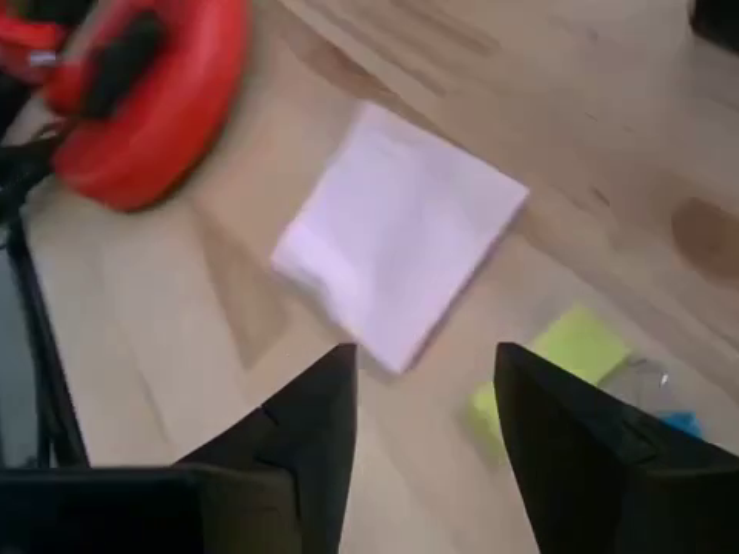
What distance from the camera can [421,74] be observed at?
0.664 ft

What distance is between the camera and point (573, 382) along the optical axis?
82 millimetres

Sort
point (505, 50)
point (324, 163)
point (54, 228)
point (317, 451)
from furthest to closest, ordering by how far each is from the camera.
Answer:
1. point (54, 228)
2. point (324, 163)
3. point (505, 50)
4. point (317, 451)

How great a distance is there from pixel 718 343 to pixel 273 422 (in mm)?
116

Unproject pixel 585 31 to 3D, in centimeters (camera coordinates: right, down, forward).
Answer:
(7.5, -8.5, 16.8)

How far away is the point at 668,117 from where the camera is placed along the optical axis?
0.15 m

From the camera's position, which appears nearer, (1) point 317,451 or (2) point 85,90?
(1) point 317,451

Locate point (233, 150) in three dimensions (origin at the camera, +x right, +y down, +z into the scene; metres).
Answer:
(-0.069, -0.064, 0.254)

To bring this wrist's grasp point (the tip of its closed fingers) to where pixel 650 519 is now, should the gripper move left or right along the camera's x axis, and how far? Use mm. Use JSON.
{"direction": "right", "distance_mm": 17}

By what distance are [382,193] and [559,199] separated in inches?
2.52

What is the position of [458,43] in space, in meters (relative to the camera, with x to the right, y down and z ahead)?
(0.035, -0.093, 0.197)

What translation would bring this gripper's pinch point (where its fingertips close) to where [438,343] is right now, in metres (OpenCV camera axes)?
(0.009, 0.004, 0.057)

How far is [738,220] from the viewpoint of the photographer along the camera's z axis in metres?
0.13

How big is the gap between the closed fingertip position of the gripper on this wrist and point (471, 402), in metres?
0.05

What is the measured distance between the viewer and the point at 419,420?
0.16 m

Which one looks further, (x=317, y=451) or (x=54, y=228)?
(x=54, y=228)

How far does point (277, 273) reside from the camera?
0.703ft

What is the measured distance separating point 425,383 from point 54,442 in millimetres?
218

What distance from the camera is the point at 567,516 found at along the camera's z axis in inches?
2.83

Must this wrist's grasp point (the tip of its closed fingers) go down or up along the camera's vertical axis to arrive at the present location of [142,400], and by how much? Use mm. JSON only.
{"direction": "down", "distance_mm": 40}

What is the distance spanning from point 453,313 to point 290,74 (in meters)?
0.15

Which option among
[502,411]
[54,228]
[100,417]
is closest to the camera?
[502,411]

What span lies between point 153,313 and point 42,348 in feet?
0.33

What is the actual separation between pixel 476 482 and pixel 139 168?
0.21 metres

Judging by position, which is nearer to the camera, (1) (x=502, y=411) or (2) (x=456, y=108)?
(1) (x=502, y=411)

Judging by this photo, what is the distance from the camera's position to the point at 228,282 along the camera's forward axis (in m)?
0.23

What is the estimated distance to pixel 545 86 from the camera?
0.17m
